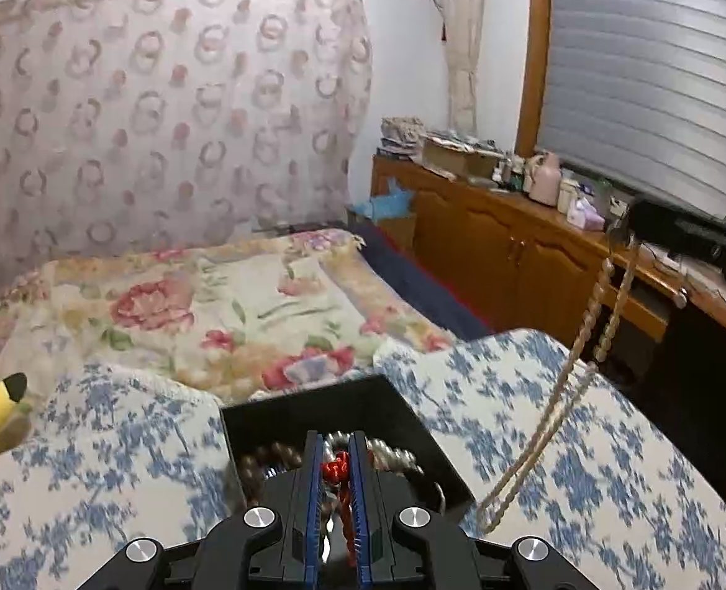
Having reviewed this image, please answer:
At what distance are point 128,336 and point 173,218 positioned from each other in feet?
3.973

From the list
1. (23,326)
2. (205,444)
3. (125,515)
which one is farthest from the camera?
(23,326)

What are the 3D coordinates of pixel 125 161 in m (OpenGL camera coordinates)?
(-1.148, 0.712, -1.556)

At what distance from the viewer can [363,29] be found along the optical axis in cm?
181.7

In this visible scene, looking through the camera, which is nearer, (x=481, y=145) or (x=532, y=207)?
(x=532, y=207)

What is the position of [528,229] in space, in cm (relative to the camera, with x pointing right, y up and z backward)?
(66.7, 28.0, -143.6)

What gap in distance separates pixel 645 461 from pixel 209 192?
2.058 metres

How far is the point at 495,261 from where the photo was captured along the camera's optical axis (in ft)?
5.229

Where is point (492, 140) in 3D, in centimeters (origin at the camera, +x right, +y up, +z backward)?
(73.9, 89.4, -197.1)

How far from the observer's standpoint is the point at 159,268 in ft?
3.751

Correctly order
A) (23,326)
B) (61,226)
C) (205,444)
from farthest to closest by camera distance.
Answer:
(61,226) > (23,326) > (205,444)

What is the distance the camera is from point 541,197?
5.161 feet

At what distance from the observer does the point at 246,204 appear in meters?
2.010

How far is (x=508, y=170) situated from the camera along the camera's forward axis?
1797 mm

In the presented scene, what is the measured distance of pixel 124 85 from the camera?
1.385m

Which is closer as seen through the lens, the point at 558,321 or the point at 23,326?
the point at 23,326

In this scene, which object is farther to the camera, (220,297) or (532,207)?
(532,207)

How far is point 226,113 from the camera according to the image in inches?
68.17

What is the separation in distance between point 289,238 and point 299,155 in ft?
2.679

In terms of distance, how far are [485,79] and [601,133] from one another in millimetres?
763

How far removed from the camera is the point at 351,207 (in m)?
2.157

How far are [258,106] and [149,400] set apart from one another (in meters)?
1.718

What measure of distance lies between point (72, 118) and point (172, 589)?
2062 millimetres
